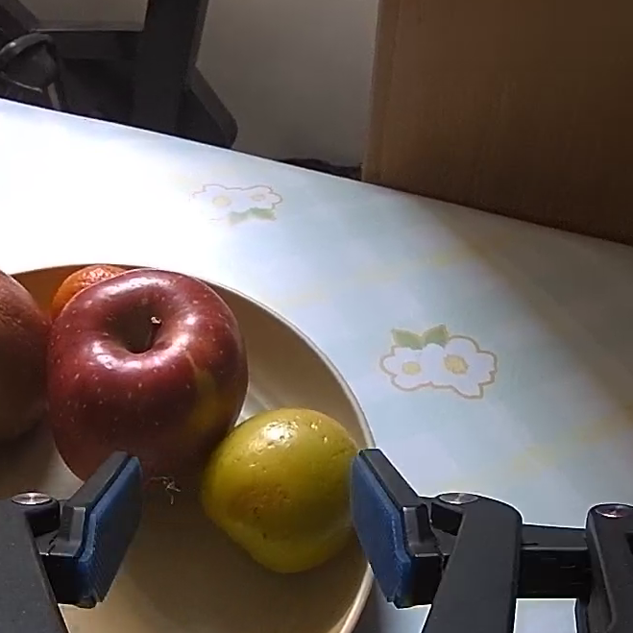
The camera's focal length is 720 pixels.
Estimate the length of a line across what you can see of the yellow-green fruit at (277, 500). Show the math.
Actual size ≈ 4.6 cm
Edges: (273, 572), (284, 407)
Size in pixels = √((284 - 273)² + (572 - 407)²) = 165 px
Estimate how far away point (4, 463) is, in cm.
22.9
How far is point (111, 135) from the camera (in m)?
0.41
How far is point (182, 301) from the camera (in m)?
0.20
